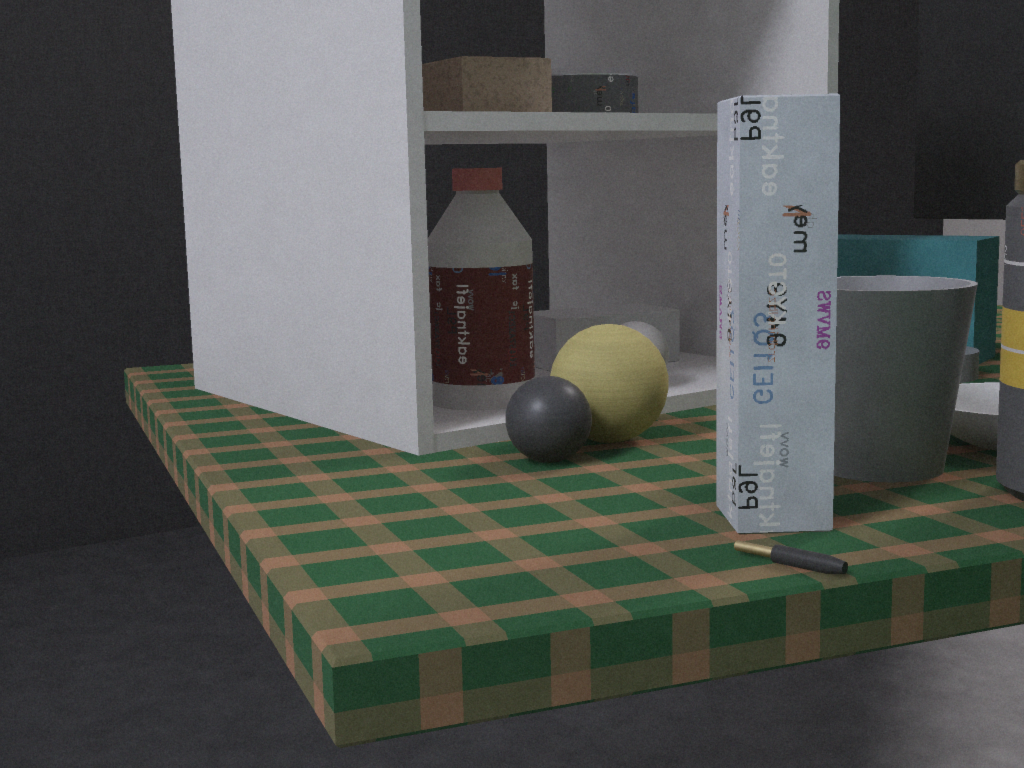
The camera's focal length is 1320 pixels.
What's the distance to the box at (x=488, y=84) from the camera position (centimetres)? 75.9
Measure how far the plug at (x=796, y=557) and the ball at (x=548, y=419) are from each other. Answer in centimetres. 19.5
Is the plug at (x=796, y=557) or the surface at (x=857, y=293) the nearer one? plug at (x=796, y=557)
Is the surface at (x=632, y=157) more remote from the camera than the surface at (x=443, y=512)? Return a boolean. True
